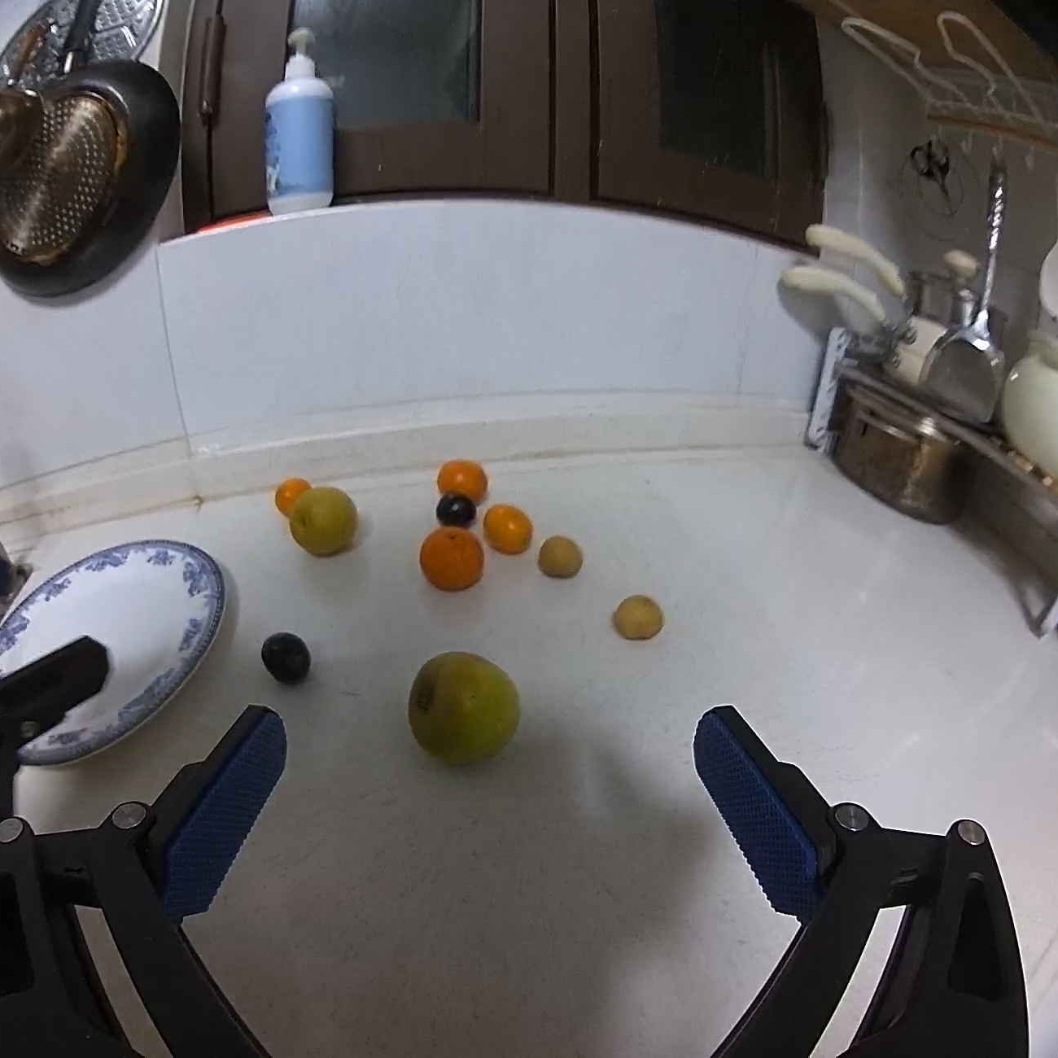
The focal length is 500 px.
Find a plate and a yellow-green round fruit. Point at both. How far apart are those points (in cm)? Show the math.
Plate: at (150, 601), depth ≈ 29.7 cm
Yellow-green round fruit: at (462, 696), depth ≈ 19.9 cm
Difference in the image plane ≈ 23.2 cm
Depth difference = 29.7 - 19.9 = 9.8 cm
Total distance = √(difference in the image plane² + depth difference²) = √(23.2² + 9.8²) = 25.2 cm
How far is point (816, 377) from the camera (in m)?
0.521
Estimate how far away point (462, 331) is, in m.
0.412
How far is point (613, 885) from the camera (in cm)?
16.7
